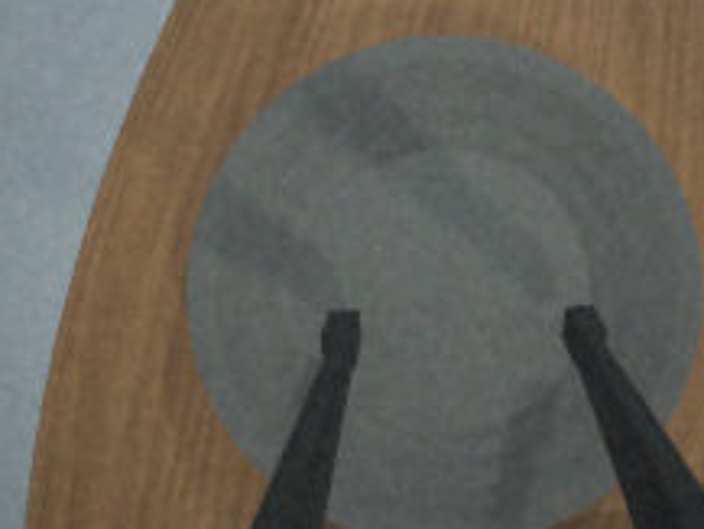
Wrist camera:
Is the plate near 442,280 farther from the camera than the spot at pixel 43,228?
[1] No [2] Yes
[1]
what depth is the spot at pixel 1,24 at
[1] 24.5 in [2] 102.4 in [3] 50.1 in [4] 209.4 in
[3]
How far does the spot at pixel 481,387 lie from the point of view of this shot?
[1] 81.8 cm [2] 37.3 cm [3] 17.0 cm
[3]
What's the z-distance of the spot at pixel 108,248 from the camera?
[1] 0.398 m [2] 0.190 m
[2]
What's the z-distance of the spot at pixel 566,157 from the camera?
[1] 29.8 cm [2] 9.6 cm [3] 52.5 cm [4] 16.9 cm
[4]
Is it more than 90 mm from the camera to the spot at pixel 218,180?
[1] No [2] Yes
[2]
